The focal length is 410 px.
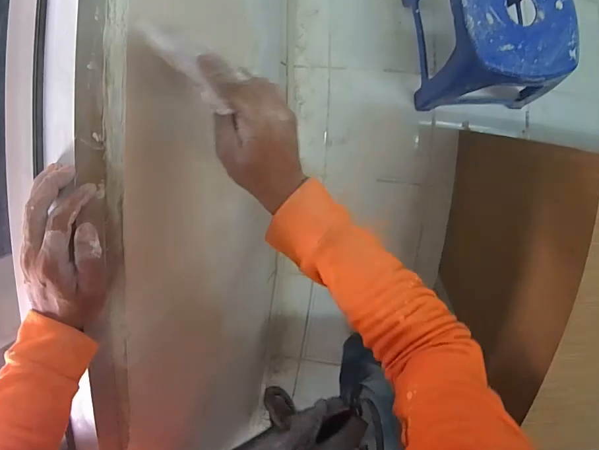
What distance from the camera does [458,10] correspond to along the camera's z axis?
59.9cm

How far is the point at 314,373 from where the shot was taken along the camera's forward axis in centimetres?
130.9

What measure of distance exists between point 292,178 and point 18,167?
271 millimetres

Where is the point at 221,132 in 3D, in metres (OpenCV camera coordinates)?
(-0.071, -0.085, 0.365)

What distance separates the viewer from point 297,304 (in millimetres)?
1206

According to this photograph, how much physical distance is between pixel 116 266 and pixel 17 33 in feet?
0.852

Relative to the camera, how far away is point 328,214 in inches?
15.02

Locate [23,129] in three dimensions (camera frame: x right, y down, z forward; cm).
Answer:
(-25.6, -8.7, 31.0)

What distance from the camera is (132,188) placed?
14.72 inches

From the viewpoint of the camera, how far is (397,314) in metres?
0.379

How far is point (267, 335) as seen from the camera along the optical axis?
47.95 inches

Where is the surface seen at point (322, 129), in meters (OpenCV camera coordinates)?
(0.068, -0.259, 1.100)

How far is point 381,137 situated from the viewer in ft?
3.521

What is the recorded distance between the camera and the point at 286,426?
316 millimetres

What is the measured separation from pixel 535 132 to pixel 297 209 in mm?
956
